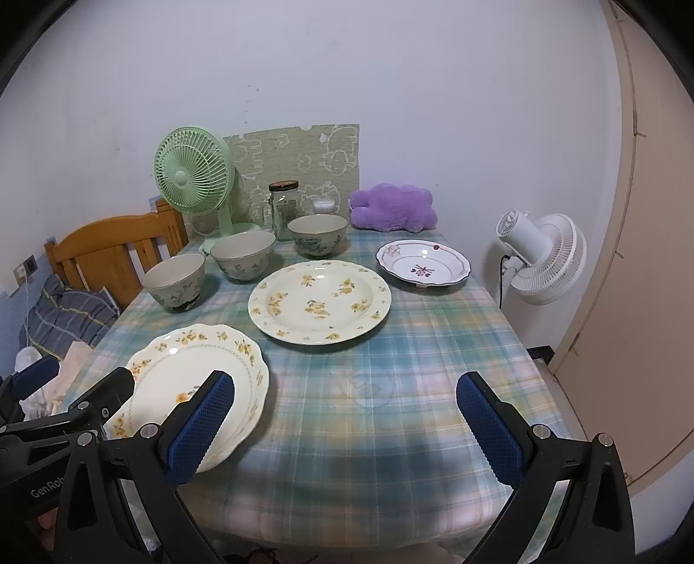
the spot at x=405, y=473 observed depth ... 0.203 metres
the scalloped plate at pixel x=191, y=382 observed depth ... 0.281 metres
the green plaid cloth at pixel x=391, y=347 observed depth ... 0.341 metres
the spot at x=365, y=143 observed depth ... 0.630 metres
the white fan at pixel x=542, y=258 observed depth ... 0.583 metres
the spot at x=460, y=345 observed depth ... 0.336 metres
